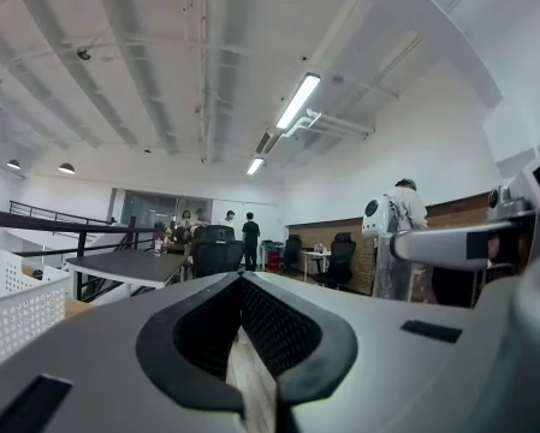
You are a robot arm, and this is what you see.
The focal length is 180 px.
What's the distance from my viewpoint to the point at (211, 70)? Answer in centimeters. 205.9 centimeters.
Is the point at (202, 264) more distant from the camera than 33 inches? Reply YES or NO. YES.
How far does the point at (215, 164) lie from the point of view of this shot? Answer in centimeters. 546.8 centimeters.
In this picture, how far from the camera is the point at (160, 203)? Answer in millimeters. 5118 millimeters.
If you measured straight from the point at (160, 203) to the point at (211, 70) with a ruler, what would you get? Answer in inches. 174.7 inches.
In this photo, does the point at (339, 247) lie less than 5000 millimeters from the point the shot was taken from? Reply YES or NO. YES.
